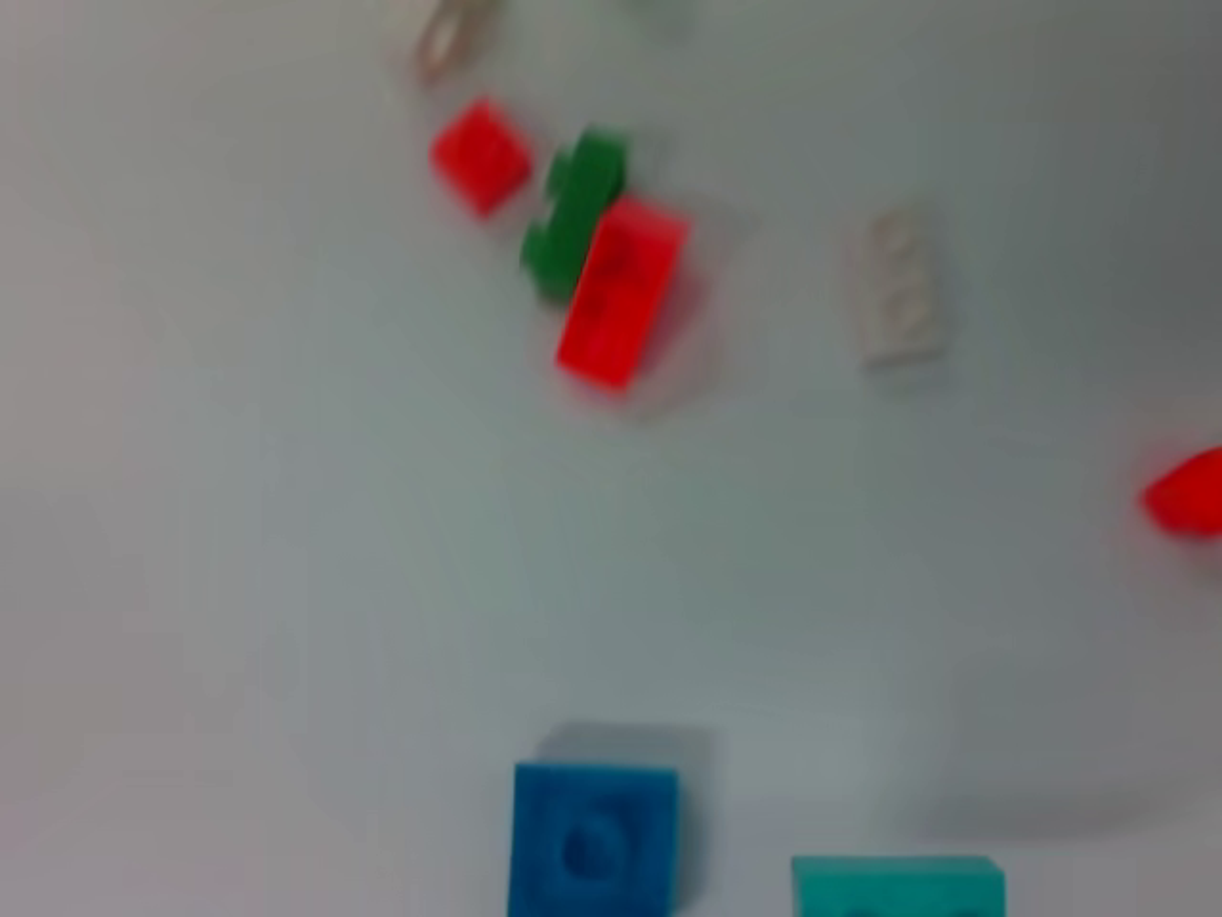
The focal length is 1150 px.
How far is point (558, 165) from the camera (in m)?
0.239
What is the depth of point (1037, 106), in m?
0.251
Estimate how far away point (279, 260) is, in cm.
24.8
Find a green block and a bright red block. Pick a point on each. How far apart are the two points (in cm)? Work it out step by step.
Green block: pixel (833, 887), depth ≈ 22.2 cm
Bright red block: pixel (638, 239), depth ≈ 23.0 cm
Gap across the image ≈ 13.1 cm
Depth gap = 23.0 - 22.2 = 0.8 cm
Total distance = √(gap across the image² + depth gap²) = √(13.1² + 0.8²) = 13.1 cm
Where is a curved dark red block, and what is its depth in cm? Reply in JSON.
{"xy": [1180, 501], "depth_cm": 23.5}
